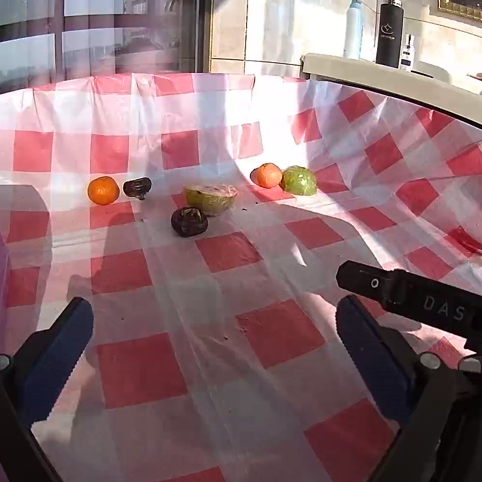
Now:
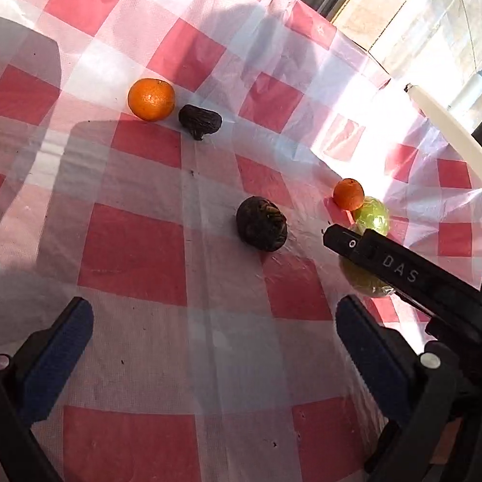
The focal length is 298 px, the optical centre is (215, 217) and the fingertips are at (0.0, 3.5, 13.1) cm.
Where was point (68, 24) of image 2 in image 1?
[32, 172]
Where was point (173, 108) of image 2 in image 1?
[118, 189]
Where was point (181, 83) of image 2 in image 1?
[115, 170]
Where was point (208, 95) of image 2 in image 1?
[136, 168]
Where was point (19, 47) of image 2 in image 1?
[12, 198]
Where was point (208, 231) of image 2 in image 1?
[159, 245]
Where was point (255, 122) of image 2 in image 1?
[177, 166]
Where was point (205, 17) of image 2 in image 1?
[105, 124]
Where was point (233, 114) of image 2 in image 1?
[160, 170]
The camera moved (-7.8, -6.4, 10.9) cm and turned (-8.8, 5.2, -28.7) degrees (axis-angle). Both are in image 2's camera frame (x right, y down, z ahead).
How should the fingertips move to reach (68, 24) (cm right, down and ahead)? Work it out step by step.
In image 1: (32, 172)
Lens distortion: significant, but it mostly cancels in the depth
With the camera's turn undone = (32, 172) rotated by (8.8, -5.2, 28.7) degrees = (43, 20)
Parallax in x = 43 - 68 = -25 px
Pixels from centre = 43 - 215 = -172 px
Depth = (focal length · move right - pixels from centre · move ahead) / parallax = (298 · (-7.8) - (-172) · 10.9) / (-25) = (-2324.4 - (-1874.8)) / (-25) = -449.6 / (-25) = 18.0 cm
Right of the camera ≈ -11.8 cm
Down from the camera ≈ -15.4 cm
From the fingertips = (right, down, depth) - fingertips = (-11.8, -15.4, 18.0) - (0.0, 3.5, 13.1) = (-11.8, -18.9, 4.9) cm
Between the fingers? no
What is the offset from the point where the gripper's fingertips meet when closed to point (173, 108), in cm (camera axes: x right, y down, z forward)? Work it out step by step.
In image 1: (118, 189)
Lens distortion: too large to triangulate
Depth ≈ 24.8 cm
Right of the camera ≈ -3.7 cm
Down from the camera ≈ -9.5 cm
From the fingertips = (right, down, depth) - fingertips = (-3.7, -9.5, 24.8) - (0.0, 3.5, 13.1) = (-3.7, -13.0, 11.7) cm
Between the fingers? no
